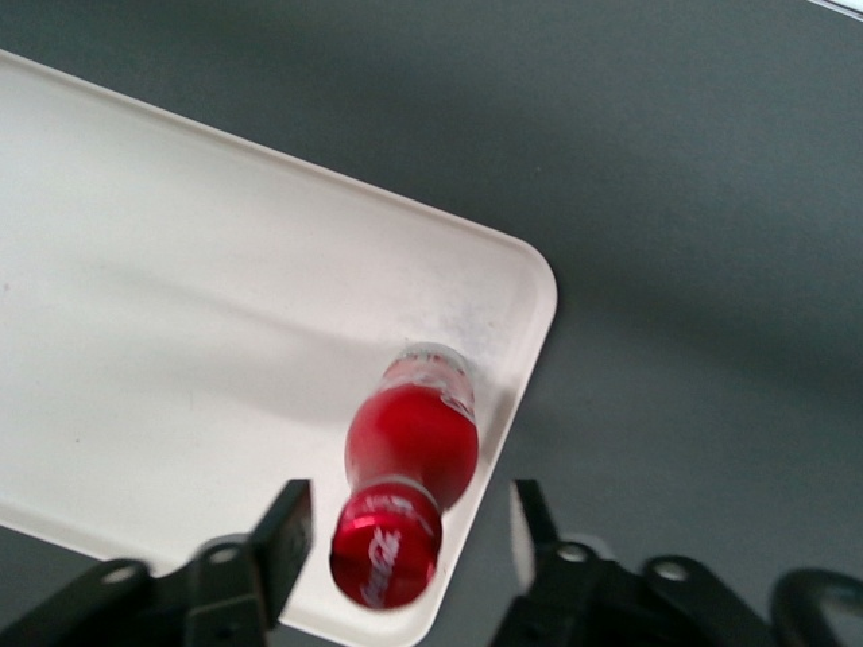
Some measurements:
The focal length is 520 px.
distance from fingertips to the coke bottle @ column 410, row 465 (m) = 0.014
